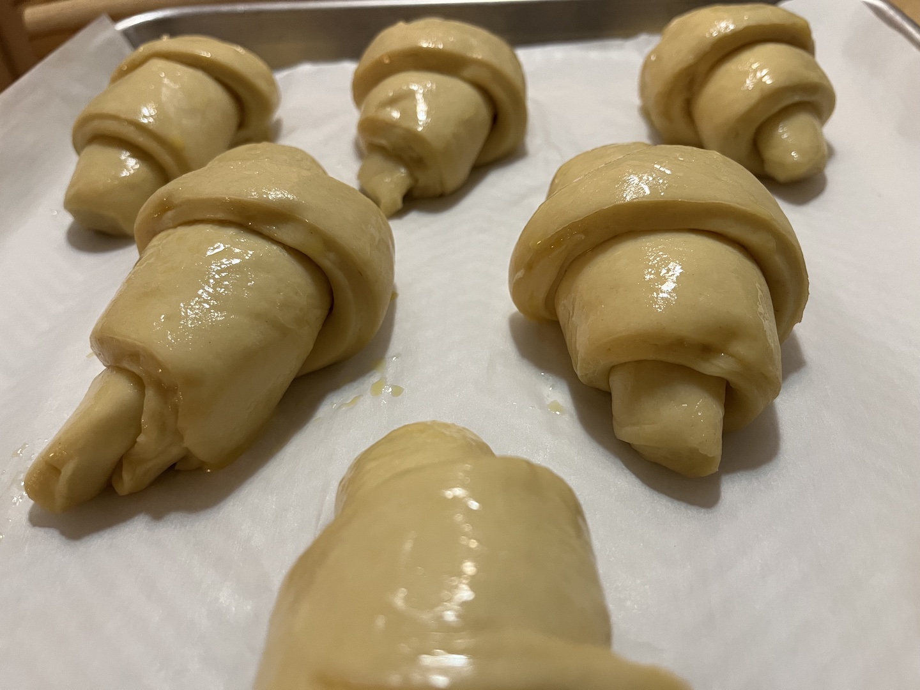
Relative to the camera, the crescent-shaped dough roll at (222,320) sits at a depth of 169 millimetres.
